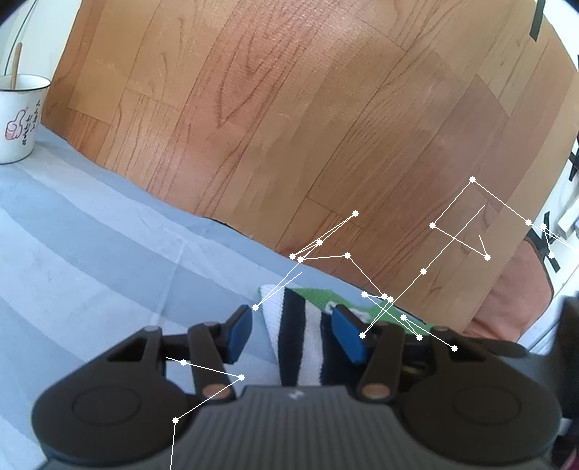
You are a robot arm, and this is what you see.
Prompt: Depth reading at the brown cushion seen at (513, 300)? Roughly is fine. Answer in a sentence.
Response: From the lens, the brown cushion seen at (513, 300) is about 40 centimetres away.

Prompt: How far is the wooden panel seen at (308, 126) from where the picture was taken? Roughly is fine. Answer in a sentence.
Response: The distance from the camera to the wooden panel seen at (308, 126) is 27 centimetres.

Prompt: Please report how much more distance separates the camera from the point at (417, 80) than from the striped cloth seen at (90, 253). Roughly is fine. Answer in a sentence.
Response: Depth-wise, the point at (417, 80) exceeds the striped cloth seen at (90, 253) by 8 centimetres.

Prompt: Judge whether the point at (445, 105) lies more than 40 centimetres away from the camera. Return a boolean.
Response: false

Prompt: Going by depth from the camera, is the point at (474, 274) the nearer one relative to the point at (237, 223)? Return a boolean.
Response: false

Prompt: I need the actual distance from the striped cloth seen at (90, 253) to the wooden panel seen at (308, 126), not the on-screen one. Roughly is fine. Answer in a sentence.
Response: The wooden panel seen at (308, 126) lies at a distance from the striped cloth seen at (90, 253) of about 24 centimetres.

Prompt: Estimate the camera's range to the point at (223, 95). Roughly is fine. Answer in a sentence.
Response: The point at (223, 95) is at a depth of 25 centimetres.

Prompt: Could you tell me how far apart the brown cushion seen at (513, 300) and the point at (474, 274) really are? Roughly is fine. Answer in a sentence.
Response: distance from the brown cushion seen at (513, 300) to the point at (474, 274) is roughly 16 centimetres

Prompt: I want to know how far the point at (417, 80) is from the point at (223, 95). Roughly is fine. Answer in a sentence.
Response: The straight-line distance between the point at (417, 80) and the point at (223, 95) is 22 centimetres.

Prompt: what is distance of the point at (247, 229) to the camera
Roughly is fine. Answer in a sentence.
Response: The z-distance from the camera to the point at (247, 229) is 32 centimetres.

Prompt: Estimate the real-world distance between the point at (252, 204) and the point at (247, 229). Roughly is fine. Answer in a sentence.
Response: The estimated distance from the point at (247, 229) to the point at (252, 204) is 3 centimetres.

